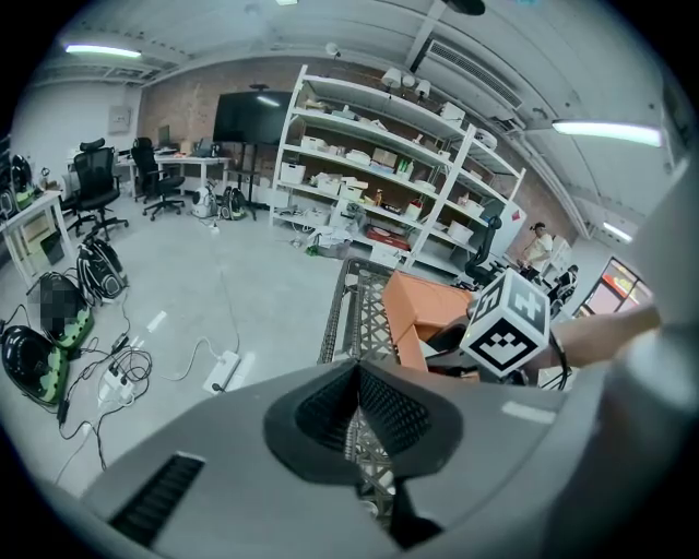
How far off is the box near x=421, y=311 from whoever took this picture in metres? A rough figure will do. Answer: 0.3m
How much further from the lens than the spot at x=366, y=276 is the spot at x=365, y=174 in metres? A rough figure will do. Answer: 1.7m
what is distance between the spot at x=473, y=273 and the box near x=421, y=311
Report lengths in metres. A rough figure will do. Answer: 2.1m
